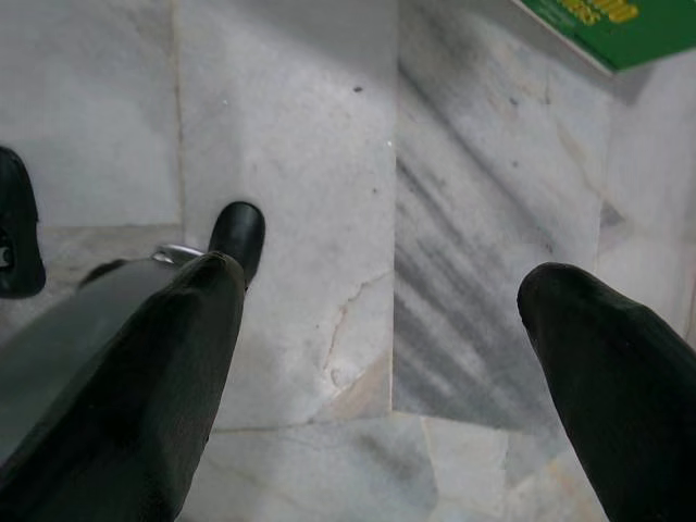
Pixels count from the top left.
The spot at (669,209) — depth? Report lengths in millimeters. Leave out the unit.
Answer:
677
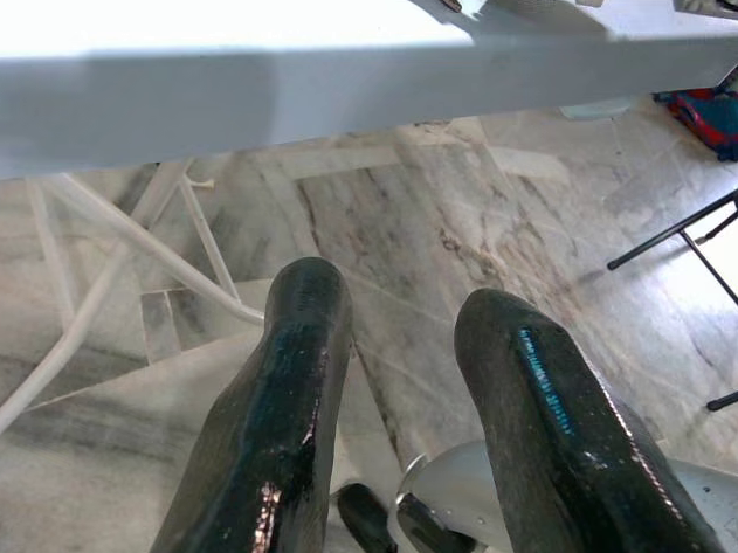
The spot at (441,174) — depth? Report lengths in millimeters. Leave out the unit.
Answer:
1260
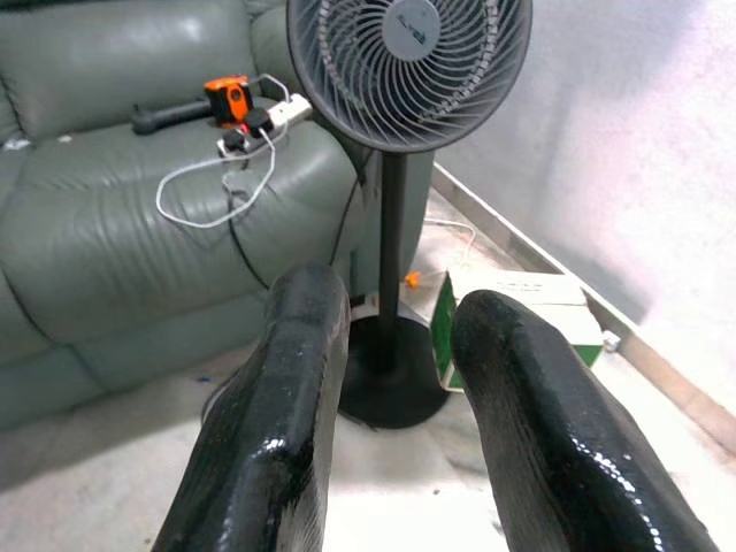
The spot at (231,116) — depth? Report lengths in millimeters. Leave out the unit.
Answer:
955
